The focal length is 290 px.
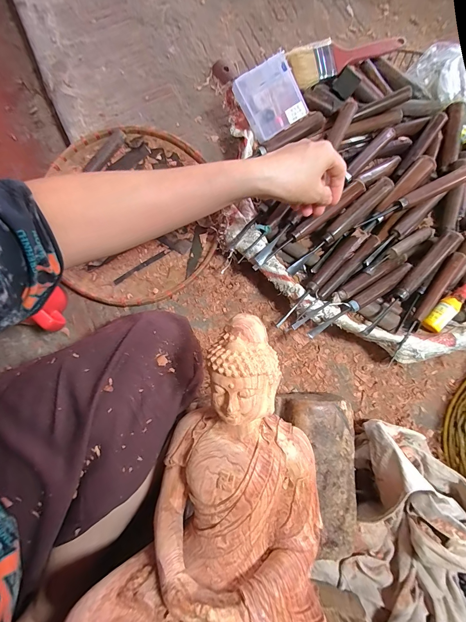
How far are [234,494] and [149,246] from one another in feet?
1.223

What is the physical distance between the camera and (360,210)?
386 mm

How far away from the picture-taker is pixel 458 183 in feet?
1.331

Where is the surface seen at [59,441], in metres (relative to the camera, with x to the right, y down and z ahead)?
(-0.174, 0.130, 0.292)

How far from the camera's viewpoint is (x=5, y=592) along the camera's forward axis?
0.226 metres

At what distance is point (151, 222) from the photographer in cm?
26.6

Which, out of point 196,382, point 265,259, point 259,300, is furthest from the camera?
point 259,300

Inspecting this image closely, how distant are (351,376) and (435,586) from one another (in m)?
0.253

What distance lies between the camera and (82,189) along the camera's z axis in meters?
0.232

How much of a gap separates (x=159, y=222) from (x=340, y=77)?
39.4 centimetres

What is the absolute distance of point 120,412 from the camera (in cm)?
30.0

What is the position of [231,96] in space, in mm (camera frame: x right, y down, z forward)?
(-3, -326, 444)

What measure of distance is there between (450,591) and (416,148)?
581 mm

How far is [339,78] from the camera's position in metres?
0.442

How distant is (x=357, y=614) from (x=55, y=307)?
1.801 ft

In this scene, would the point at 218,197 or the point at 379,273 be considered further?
the point at 379,273

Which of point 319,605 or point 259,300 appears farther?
point 259,300

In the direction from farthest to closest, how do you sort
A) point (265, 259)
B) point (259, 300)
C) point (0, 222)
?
1. point (259, 300)
2. point (265, 259)
3. point (0, 222)

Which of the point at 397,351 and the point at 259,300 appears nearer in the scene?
the point at 397,351

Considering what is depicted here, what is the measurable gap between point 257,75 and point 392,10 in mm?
427

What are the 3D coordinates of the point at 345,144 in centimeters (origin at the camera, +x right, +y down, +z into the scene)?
(17.7, -26.2, 46.0)

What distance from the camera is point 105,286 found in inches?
18.05

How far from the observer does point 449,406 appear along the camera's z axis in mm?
430
